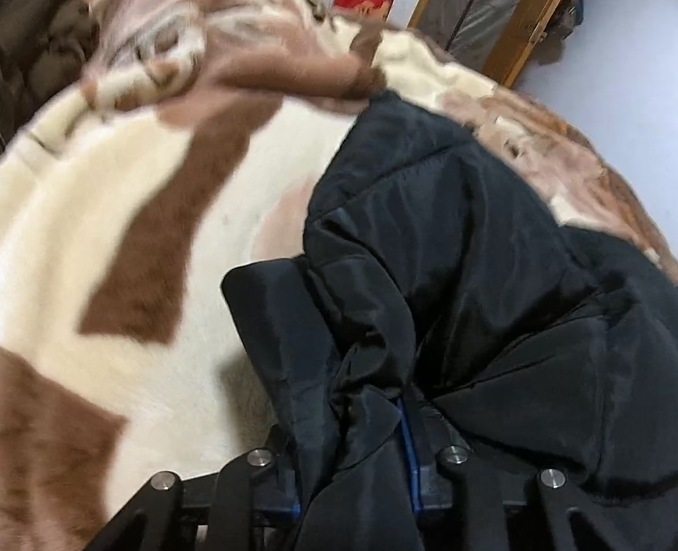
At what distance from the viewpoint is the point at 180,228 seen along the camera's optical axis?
21.1 cm

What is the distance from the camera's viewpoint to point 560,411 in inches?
3.62

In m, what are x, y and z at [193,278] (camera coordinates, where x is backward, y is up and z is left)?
(-0.190, -0.001, 0.091)

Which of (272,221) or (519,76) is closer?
(272,221)

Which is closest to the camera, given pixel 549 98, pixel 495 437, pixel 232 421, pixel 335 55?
pixel 495 437

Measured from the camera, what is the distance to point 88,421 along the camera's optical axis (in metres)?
0.118

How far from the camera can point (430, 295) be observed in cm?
12.0

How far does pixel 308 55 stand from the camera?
1.321ft

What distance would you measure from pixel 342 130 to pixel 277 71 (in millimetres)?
147

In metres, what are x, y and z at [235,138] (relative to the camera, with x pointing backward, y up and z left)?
(-0.289, 0.136, 0.102)

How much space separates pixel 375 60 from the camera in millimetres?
634

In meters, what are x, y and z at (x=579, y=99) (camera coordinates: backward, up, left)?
(-1.433, 1.188, -1.496)

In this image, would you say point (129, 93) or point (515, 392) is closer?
point (515, 392)

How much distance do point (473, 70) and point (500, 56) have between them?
0.534 metres

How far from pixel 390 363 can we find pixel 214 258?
0.150 m

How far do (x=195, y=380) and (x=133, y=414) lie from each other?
0.040 m

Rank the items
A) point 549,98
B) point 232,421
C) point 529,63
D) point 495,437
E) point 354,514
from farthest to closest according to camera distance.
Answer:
point 529,63, point 549,98, point 232,421, point 495,437, point 354,514

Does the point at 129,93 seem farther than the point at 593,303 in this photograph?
Yes

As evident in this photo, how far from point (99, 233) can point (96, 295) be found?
0.181 feet

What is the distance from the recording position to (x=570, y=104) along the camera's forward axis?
1.521m

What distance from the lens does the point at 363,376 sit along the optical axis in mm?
97

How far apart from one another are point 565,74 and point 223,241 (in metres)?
2.534

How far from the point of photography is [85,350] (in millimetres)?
140
